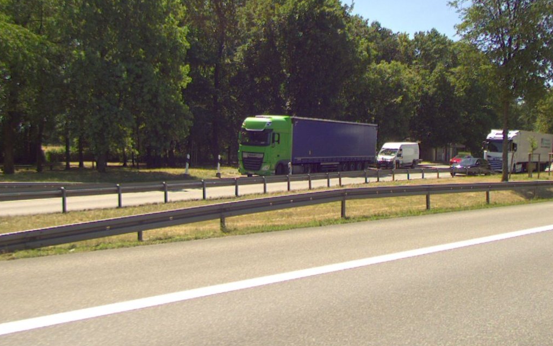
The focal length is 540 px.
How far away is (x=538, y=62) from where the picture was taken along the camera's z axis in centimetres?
2763

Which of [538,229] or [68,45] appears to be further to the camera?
[68,45]

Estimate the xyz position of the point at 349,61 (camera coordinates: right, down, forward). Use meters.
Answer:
(6.54, -9.64, 48.78)

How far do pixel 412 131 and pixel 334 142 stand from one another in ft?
124

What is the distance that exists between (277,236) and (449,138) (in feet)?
215

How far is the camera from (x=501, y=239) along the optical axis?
1039 centimetres

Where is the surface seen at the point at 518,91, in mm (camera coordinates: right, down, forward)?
(13013, -4246, 29524)

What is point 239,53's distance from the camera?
45050 mm

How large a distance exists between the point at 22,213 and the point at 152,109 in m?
15.3

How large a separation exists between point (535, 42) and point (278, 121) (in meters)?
14.7

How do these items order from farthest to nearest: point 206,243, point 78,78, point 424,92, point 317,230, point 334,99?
1. point 424,92
2. point 334,99
3. point 78,78
4. point 317,230
5. point 206,243

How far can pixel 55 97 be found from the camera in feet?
98.2

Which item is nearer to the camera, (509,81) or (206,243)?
(206,243)

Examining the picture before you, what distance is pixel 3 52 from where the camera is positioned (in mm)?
25612

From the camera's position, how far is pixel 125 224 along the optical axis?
985cm

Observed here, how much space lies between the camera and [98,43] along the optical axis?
2792cm

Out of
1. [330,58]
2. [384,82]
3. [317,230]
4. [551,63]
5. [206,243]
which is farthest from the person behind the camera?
[384,82]

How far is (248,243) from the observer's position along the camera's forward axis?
9372 mm

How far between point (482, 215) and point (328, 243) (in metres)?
6.89

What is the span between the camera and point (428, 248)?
9548mm

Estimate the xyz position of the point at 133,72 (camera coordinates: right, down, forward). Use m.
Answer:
(-7.43, -5.00, 27.61)

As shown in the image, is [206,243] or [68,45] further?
[68,45]

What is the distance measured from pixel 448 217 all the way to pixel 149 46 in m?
20.5
